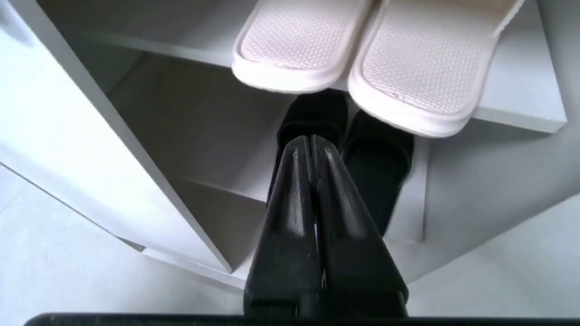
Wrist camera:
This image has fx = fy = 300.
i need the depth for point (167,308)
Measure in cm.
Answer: Around 68.6 cm.
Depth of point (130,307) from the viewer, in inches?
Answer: Point (130,307) sits about 27.3 in away.
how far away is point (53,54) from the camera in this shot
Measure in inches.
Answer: The depth is 8.3 in.
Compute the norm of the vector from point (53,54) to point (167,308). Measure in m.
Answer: Roughly 0.642 m.
